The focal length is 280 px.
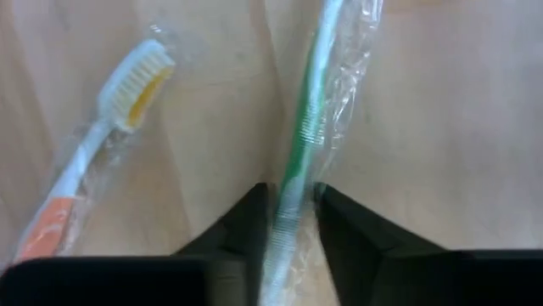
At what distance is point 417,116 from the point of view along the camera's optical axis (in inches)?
3.57

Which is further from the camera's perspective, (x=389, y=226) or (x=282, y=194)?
(x=282, y=194)

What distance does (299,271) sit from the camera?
98 millimetres

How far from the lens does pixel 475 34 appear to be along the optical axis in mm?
93

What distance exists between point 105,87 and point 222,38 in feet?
0.126

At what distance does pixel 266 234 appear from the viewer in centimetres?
9.8

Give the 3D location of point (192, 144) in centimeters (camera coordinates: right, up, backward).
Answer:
(-2.4, 0.2, -8.8)

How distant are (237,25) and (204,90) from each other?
22 mm

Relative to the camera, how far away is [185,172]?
90 millimetres

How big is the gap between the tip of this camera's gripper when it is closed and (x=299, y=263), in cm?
2.4

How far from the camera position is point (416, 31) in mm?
90

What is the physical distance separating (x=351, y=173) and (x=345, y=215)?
0.059 feet

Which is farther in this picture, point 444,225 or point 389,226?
point 444,225

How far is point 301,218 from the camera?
0.094m

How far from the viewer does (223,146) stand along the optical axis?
0.288ft

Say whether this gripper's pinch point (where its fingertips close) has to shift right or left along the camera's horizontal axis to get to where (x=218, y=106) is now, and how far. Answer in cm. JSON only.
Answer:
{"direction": "left", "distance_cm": 2.6}

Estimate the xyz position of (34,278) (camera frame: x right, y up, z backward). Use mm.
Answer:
(-29, -16, -34)

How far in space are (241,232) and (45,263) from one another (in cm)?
4.0

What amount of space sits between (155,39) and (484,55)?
0.355ft

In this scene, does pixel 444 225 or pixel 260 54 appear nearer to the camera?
pixel 260 54

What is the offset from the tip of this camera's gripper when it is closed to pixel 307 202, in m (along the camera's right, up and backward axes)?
(0.002, 0.001, 0.016)

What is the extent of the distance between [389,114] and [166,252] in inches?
3.42

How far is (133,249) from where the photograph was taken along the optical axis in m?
0.094

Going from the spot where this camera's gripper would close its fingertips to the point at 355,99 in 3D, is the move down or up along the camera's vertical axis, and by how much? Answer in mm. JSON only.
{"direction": "up", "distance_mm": 34}

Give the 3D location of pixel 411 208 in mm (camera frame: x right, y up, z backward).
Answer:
(49, -20, -96)
